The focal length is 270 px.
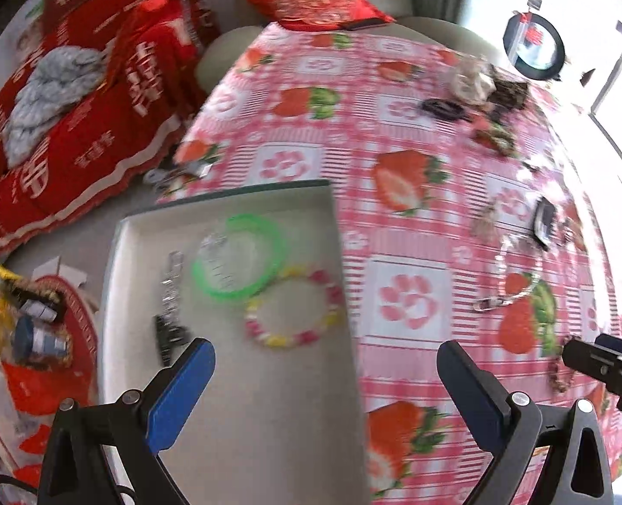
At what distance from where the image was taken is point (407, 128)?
278mm

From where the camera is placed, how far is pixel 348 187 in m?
0.247

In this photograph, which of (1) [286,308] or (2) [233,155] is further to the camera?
(2) [233,155]

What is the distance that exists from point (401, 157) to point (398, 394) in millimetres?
228

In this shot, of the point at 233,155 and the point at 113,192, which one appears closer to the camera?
the point at 233,155

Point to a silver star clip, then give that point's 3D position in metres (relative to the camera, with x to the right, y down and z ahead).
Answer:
[171, 282], at (-0.122, 0.025, 0.208)

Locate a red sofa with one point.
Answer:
[63,120]

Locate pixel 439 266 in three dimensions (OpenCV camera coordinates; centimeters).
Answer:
(10.8, 1.1, 20.7)

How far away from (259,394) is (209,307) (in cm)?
8.0

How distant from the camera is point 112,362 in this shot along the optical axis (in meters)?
0.170

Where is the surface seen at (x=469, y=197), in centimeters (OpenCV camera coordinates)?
(16.1, -5.8, 23.3)

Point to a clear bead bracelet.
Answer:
[516, 271]

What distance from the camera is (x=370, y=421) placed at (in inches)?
6.42

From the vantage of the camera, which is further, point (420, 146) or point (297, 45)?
point (297, 45)

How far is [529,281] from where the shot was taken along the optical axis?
0.629 ft

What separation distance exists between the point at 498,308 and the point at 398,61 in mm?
421

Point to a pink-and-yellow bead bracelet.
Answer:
(295, 305)

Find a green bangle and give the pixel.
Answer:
(241, 257)

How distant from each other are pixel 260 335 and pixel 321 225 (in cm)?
10.2

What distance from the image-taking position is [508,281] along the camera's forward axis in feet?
0.638

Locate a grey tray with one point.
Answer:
(257, 422)

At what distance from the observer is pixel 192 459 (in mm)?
150

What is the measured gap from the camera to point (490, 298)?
0.191 metres
